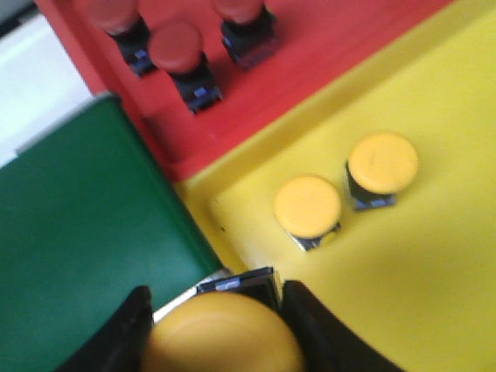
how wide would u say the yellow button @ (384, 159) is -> 3.7 centimetres
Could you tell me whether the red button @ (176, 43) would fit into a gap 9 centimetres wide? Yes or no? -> yes
